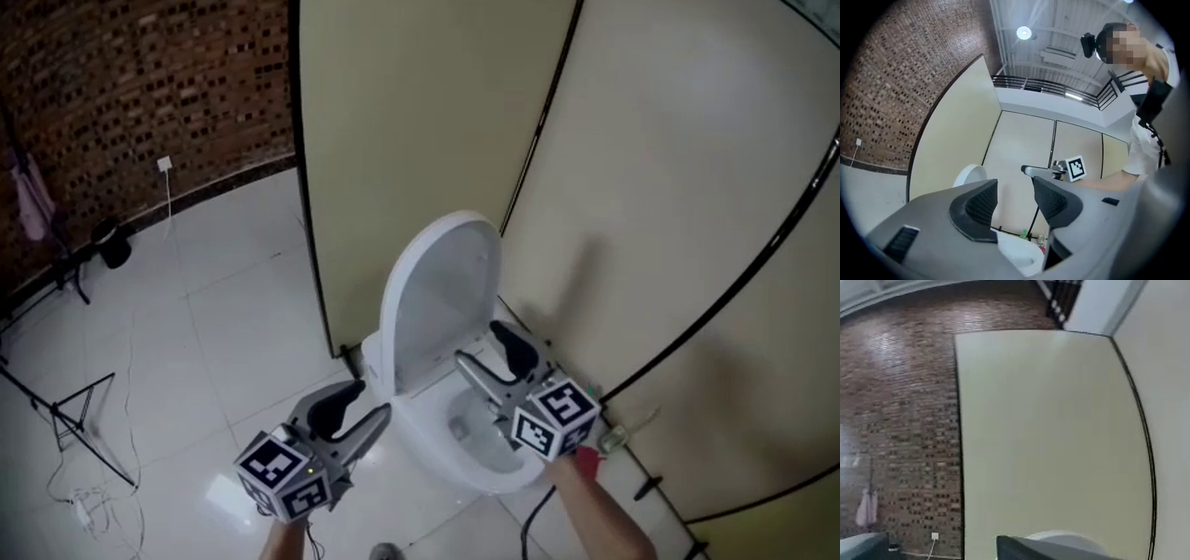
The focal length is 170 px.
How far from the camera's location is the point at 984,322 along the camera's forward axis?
2920 millimetres

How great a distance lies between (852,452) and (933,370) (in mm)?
1788

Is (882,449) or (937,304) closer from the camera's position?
(882,449)

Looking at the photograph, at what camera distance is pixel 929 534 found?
62.78 inches

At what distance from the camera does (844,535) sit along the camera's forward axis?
1223 millimetres

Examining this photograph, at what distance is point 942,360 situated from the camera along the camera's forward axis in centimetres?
247.9

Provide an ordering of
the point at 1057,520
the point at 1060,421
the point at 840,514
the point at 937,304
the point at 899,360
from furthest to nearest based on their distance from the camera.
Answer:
the point at 937,304
the point at 899,360
the point at 840,514
the point at 1060,421
the point at 1057,520

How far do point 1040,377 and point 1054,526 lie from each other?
596 mm

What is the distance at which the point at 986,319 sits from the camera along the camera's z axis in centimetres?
296.0

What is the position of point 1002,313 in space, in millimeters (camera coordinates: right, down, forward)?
(-98, -1935, 3068)

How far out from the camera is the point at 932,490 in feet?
5.88

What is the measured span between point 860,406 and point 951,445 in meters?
1.69

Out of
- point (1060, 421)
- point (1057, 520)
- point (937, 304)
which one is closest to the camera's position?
point (1057, 520)

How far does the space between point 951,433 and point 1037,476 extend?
1699 millimetres

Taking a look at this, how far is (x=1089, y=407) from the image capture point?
2.578 ft

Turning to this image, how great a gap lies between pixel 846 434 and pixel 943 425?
1.63 m

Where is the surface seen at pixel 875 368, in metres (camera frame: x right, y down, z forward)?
(-2.220, -0.998, 2.245)

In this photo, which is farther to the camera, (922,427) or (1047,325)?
(1047,325)

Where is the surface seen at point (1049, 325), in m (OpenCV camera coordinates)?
(0.694, -1.627, 3.100)

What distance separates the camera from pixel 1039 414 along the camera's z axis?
72.7 centimetres

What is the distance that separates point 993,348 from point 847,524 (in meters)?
2.83

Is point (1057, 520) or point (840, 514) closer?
point (1057, 520)

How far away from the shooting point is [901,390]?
2.18 metres
